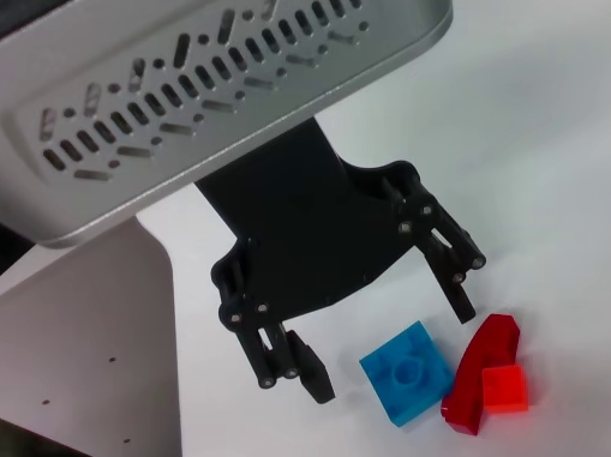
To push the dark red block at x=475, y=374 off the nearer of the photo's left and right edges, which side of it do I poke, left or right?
Left.
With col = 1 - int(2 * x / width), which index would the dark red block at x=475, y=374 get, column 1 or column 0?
Column 0.
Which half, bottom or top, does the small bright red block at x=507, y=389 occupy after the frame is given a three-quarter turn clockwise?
Top.
